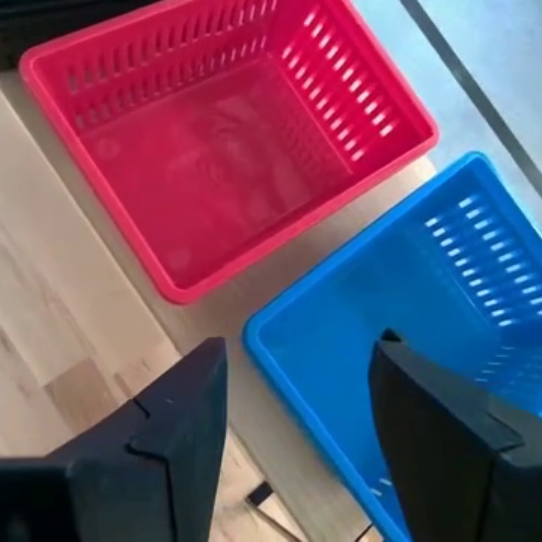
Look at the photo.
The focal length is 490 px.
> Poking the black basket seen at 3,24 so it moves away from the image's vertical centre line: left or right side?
Right.
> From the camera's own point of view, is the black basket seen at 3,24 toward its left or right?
Left.
